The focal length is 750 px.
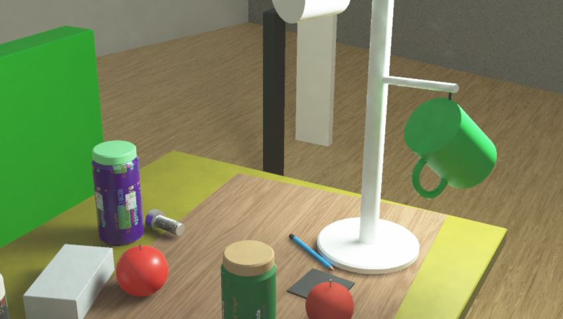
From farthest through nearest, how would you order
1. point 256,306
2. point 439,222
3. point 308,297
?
point 439,222 > point 308,297 > point 256,306

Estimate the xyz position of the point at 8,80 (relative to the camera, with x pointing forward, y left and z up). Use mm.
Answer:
(2053, 746, 217)

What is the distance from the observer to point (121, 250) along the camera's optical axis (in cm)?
111.6

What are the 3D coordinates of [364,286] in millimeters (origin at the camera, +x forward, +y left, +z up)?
(1032, -115, -175)

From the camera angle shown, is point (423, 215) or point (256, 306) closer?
point (256, 306)

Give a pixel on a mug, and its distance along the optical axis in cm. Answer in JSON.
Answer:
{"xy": [448, 146], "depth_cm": 89.3}

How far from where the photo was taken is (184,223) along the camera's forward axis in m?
1.194

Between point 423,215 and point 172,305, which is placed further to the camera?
point 423,215

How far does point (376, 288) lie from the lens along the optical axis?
102.7 cm

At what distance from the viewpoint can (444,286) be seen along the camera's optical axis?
1.036m

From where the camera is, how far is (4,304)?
0.830 m

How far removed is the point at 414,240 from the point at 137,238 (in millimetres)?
417

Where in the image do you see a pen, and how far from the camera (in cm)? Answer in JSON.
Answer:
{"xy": [311, 252], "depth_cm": 110.1}

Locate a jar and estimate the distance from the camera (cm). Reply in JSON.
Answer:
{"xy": [117, 193], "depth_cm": 108.7}

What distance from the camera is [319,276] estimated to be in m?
1.050

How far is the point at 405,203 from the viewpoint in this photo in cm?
273.7

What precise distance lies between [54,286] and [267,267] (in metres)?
0.306

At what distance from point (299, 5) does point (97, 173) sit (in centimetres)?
37.5

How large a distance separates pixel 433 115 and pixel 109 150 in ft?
1.534

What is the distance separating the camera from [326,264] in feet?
3.510
